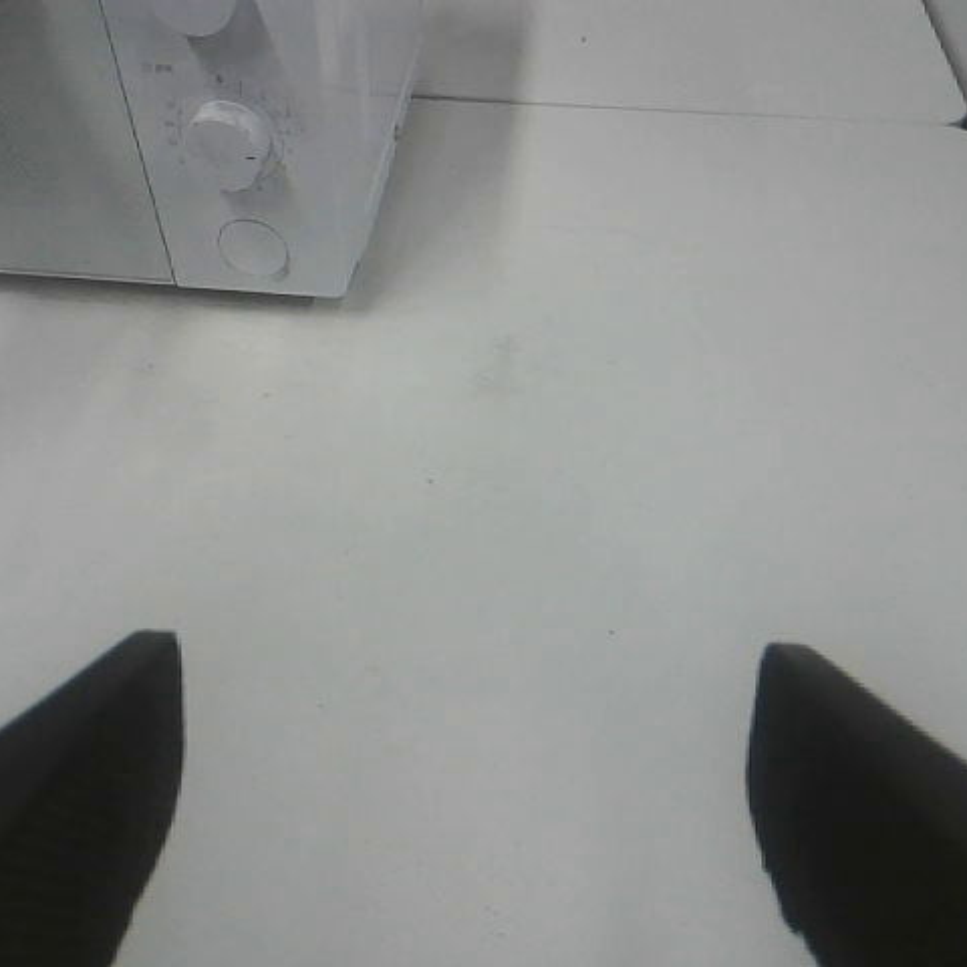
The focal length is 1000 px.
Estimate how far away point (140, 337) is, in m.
0.528
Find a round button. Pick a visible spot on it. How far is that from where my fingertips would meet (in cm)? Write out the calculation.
Where the fingertips would meet: at (478, 706), depth ≈ 12.0 cm
Round button: at (250, 246), depth ≈ 51.2 cm
Forward = object depth - fingertip depth = 51.2 - 12.0 = 39.2 cm
Right of the fingertips ≈ -11.5 cm
Down from the fingertips ≈ -13.2 cm
Total distance = sqrt(forward^2 + right^2 + down^2) = sqrt(39.2^2 + (-11.5)^2 + (-13.2)^2) = 42.9 cm
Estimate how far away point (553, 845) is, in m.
0.347
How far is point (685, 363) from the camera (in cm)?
51.6
